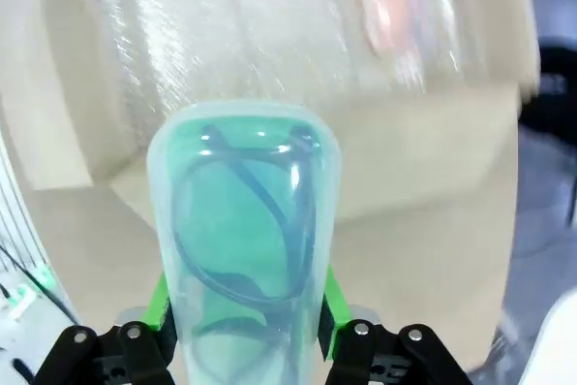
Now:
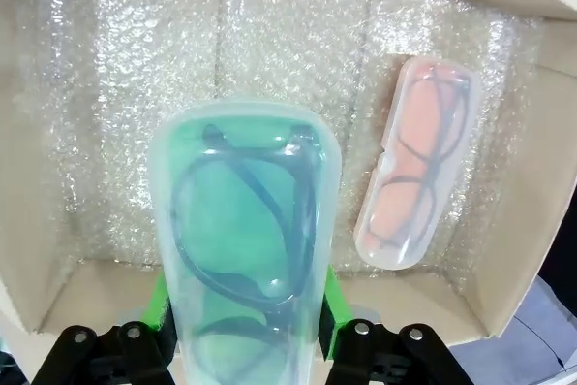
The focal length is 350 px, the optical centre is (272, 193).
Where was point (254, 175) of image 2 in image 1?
moved
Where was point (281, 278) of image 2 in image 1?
moved
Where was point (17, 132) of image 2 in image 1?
[81, 21]
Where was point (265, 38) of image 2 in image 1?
out of view
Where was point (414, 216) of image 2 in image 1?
[412, 9]
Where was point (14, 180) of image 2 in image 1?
[81, 53]
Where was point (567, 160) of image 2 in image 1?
out of view
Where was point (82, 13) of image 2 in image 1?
out of view
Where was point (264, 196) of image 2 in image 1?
moved
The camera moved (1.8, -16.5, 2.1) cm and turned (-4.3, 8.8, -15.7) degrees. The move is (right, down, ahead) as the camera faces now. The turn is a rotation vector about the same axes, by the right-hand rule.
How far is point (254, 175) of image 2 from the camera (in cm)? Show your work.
Match in image 1: it moved, so can't triangulate
Estimated depth ≈ 10.4 cm
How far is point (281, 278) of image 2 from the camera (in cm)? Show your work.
Match in image 1: it moved, so can't triangulate
Estimated depth ≈ 11.5 cm
